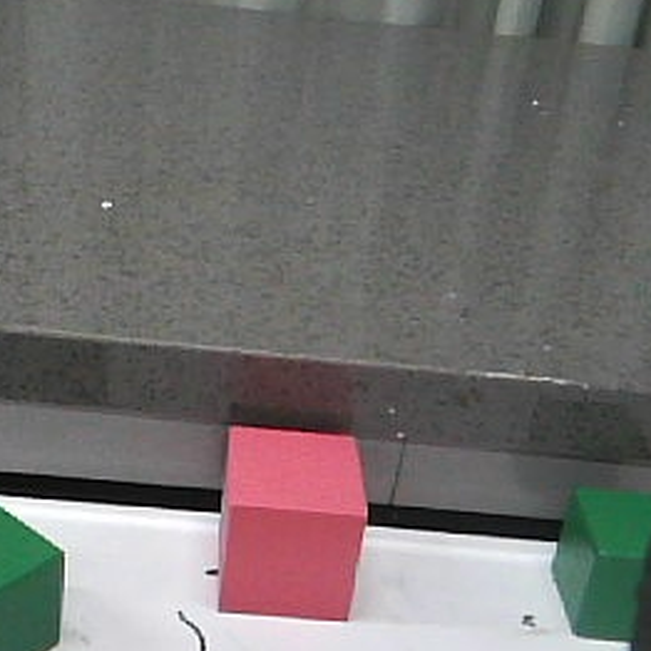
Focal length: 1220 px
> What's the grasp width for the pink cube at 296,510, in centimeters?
~5.9 cm
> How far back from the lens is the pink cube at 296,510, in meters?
~0.515 m
